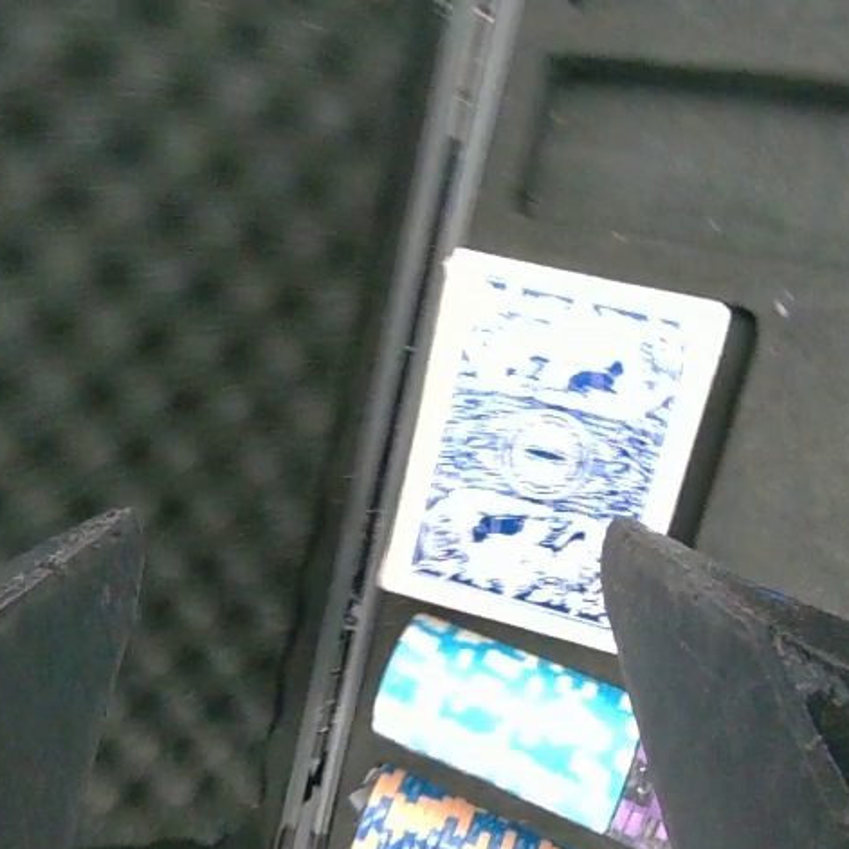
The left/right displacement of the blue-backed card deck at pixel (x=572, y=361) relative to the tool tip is 5.0 centimeters to the right.
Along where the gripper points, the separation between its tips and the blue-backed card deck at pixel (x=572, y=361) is 5.8 centimeters.
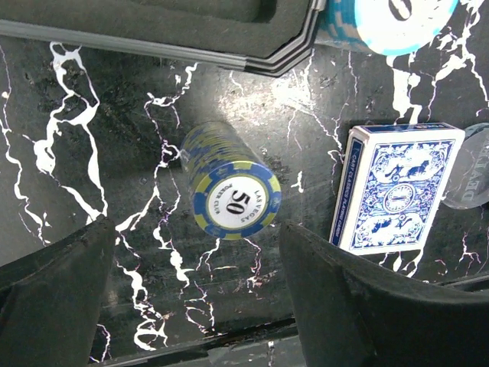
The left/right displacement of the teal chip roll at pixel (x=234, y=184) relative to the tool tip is 1.7 centimeters to the right.
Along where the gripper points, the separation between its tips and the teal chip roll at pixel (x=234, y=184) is 0.9 centimeters.
